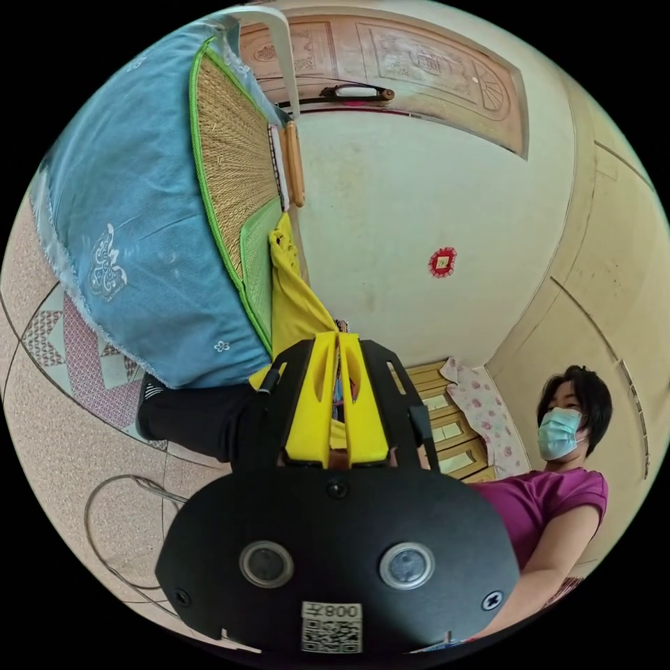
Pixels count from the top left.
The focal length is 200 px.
Query: Quick check: how far is the point at (264,363) from the point at (258,263)?
A. 0.93 metres B. 0.12 metres C. 0.47 metres D. 0.23 metres
Result: D.
Query: Tell me the distance from the viewpoint to the point at (451,347).
A. 4.79 metres B. 2.83 metres
Result: B.
Query: Is it the case that the point at (477,209) is closer to the camera than the point at (264,363)?
A. No B. Yes
Result: A.
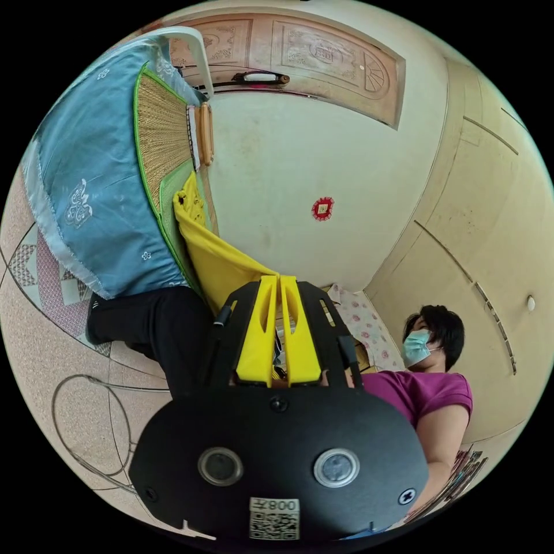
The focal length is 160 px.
Query: Quick check: how far is the point at (292,214) from the point at (158,297)?
A. 8.64 metres B. 1.83 metres C. 3.98 metres
Result: B.
Query: Tell me the distance from the viewpoint to the point at (422,253).
A. 2.34 metres B. 4.29 metres
Result: A.
Query: Is it the case that the point at (369,172) is closer to the camera than the point at (158,297)?
A. Yes B. No
Result: B.
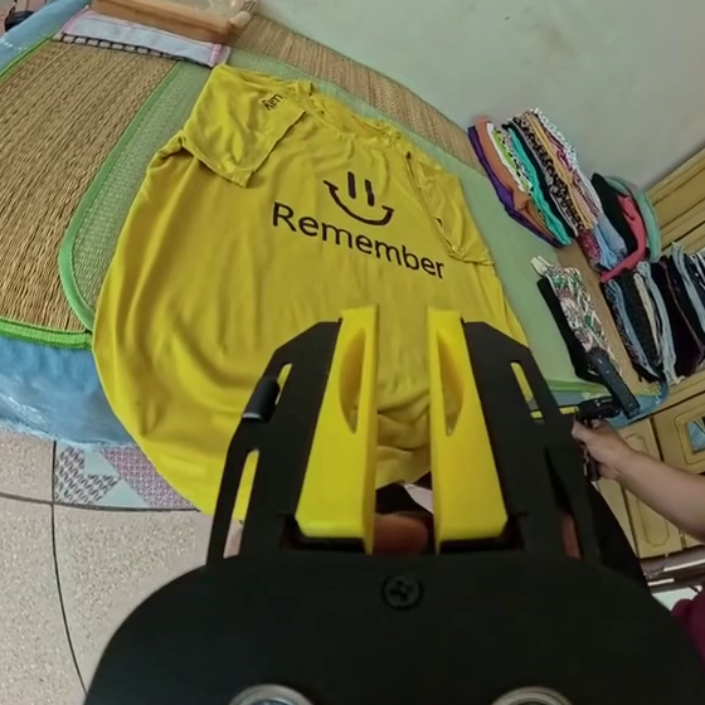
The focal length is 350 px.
Query: Quick check: how far is the point at (545,253) from the point at (494,28)?
A. 0.98 metres B. 1.77 metres
Result: A.
Query: Tell me the distance from the viewpoint to the point at (258,190).
A. 0.58 metres B. 0.36 metres C. 1.50 metres D. 0.93 metres
Result: A.
Query: Is it the case that the point at (494,28) is closer to the camera than the point at (701,253)?
A. No B. Yes
Result: B.
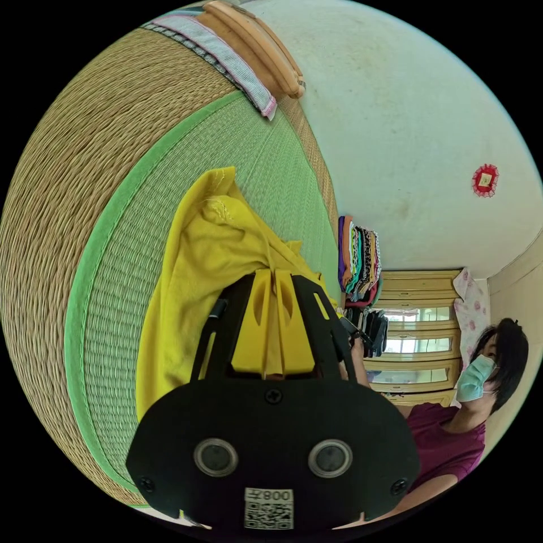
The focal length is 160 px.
Query: Quick check: how far is the point at (187,210) from the point at (400,248)?
A. 2.18 metres B. 1.08 metres
Result: A.
Query: Tell me the distance from the viewpoint to the point at (400,248).
A. 1.56 metres B. 2.92 metres C. 5.49 metres D. 10.30 metres
Result: A.
Query: Is it the case that the point at (401,373) is closer to the camera than the point at (187,210)?
A. No B. Yes
Result: A.
